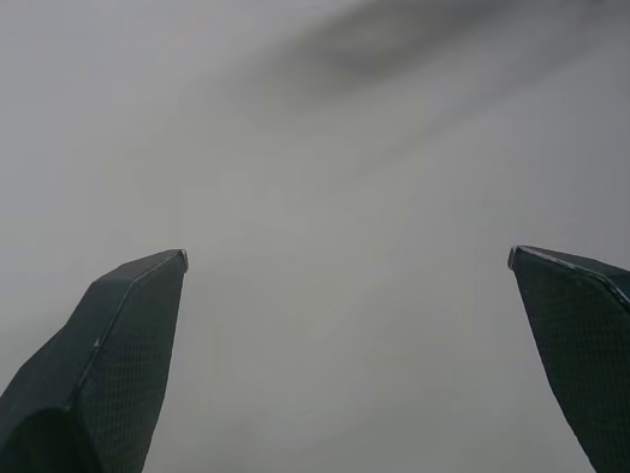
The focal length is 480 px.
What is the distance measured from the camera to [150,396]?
0.076 meters

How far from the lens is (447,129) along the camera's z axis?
0.680ft

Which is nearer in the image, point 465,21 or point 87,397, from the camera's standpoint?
point 87,397

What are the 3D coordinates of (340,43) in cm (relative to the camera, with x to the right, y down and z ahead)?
(1.4, -10.4, 25.5)

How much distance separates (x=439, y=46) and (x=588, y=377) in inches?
8.50

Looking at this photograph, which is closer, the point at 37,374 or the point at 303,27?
the point at 37,374

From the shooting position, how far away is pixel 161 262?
0.285ft

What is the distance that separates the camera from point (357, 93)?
0.226 meters

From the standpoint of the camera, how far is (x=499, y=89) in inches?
8.94

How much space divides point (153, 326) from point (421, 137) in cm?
15.5

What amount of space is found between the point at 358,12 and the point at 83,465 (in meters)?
0.276

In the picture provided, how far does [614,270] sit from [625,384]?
1.9cm

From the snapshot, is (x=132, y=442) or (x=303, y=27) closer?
(x=132, y=442)

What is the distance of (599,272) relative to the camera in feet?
0.254

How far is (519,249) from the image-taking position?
100 millimetres

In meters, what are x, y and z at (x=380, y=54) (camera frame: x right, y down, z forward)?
(0.034, -0.095, 0.248)

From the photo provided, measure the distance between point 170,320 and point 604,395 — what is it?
73 millimetres

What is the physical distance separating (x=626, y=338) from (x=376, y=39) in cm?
22.6

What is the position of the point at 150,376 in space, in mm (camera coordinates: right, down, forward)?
(-27, 23, 76)

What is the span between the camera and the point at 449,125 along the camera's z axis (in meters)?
0.209

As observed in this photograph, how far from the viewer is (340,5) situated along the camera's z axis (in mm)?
281
